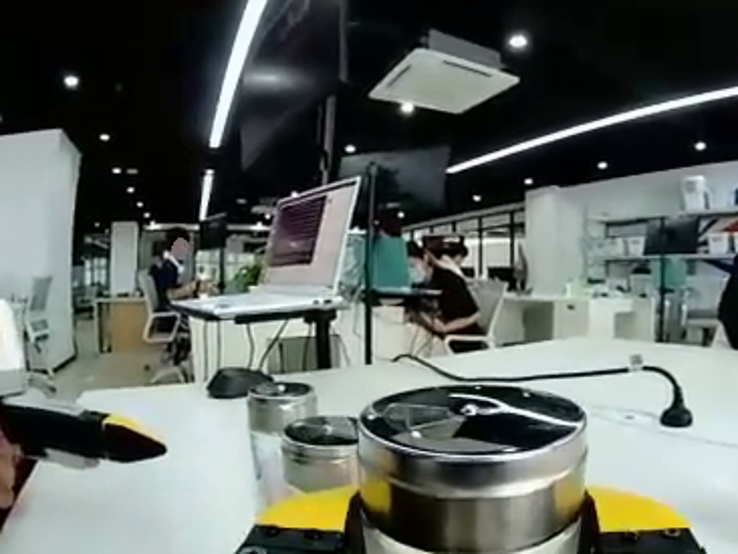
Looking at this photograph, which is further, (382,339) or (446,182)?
(382,339)

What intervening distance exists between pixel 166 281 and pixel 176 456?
3.49 meters

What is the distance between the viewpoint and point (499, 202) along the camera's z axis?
573.4 cm

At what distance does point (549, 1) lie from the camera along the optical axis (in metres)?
2.39

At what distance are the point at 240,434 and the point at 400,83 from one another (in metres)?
3.30

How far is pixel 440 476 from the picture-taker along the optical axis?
7.4cm

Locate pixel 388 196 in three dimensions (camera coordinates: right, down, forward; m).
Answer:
(0.085, -0.393, 2.060)

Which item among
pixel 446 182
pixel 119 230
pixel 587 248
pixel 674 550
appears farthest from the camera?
pixel 119 230

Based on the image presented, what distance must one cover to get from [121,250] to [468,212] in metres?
5.26

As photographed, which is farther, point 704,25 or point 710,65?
point 710,65

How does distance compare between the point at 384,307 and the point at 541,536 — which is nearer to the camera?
the point at 541,536

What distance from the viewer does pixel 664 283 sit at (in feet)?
9.69

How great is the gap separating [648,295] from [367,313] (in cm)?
309.4

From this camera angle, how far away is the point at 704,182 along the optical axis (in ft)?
12.39

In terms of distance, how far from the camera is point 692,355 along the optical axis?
690 millimetres

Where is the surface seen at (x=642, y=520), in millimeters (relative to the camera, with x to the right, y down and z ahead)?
(57, 54, 67)

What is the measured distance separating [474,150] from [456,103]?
1714 mm

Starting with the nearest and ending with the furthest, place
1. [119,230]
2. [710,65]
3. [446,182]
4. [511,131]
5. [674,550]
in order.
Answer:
[674,550] → [446,182] → [710,65] → [511,131] → [119,230]

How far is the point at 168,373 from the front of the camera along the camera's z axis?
3.58 m

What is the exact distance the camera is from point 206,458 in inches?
13.52

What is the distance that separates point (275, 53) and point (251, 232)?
16.758ft

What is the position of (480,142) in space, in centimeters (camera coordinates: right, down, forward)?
(133.2, -170.7, 500.7)

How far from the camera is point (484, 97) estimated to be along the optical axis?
10.932 ft
